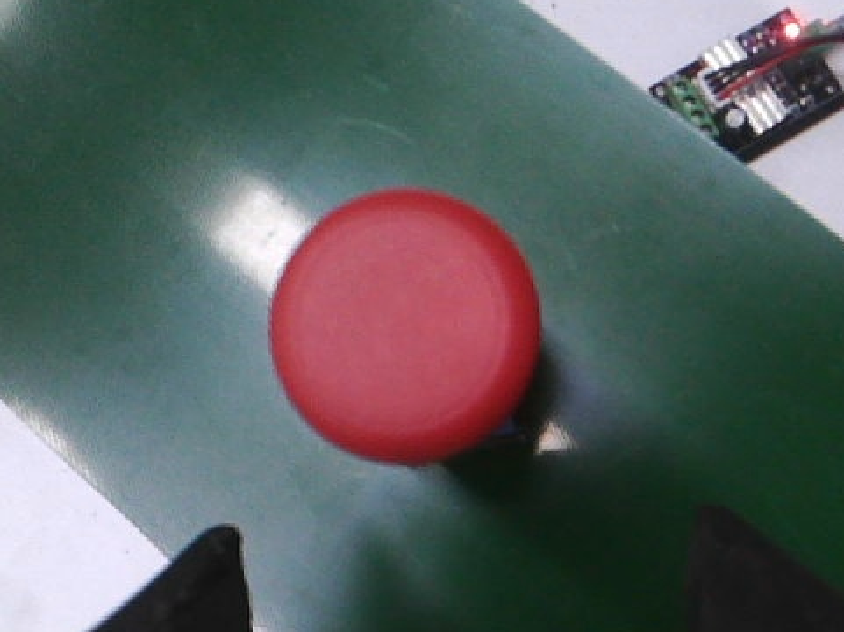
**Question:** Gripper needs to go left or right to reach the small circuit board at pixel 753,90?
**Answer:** right

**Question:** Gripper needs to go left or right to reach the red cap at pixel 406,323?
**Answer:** left

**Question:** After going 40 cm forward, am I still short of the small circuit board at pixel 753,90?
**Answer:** Nope.

